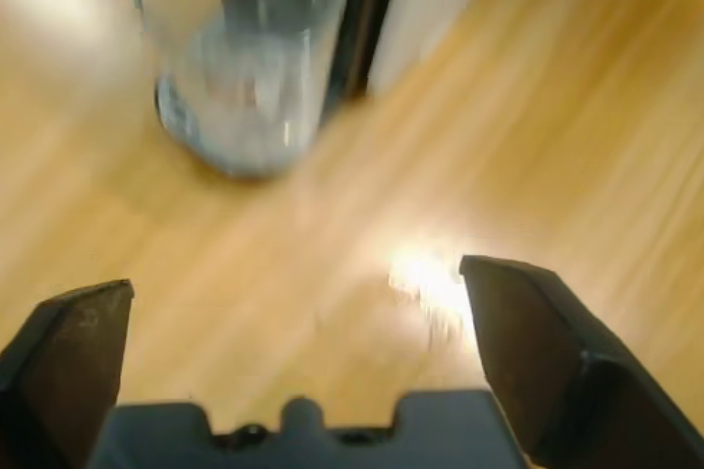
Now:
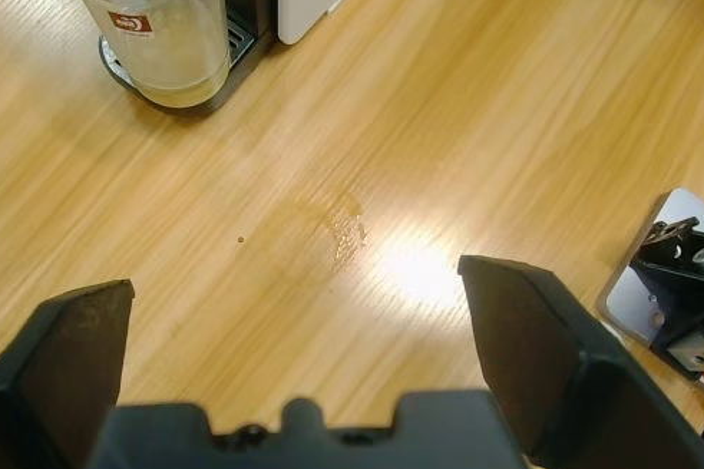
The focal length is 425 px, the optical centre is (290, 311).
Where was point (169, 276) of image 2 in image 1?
[231, 365]
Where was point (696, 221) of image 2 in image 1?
out of view
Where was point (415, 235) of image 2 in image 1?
hidden
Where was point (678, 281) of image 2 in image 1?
out of view
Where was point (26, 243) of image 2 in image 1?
hidden
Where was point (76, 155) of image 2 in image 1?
[122, 216]
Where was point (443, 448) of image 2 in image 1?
on the gripper
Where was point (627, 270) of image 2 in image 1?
out of view
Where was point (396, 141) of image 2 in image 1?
[505, 201]
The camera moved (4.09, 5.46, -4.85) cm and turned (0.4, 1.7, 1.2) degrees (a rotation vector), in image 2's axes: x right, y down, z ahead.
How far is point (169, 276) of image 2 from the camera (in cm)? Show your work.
Same point in image 1: (231, 365)
Lens distortion: small
With the camera's turn undone = (231, 365) rotated by (-0.4, -1.7, -1.2) degrees = (219, 370)
Disparity in y = 370 - 276 = 94 px
Pixels from centre = 370 - 311 = 59 px
Depth = (focal length × move down - pixels from centre × move ahead) / disparity = (425 × 5.46 - 59 × (-4.85)) / 94 = (2320.5 - (-286.15)) / 94 = 2606.65 / 94 = 27.7 cm
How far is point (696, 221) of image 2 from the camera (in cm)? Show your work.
Same point in image 1: out of view, so can't triangulate
Estimated depth ≈ 25.4 cm
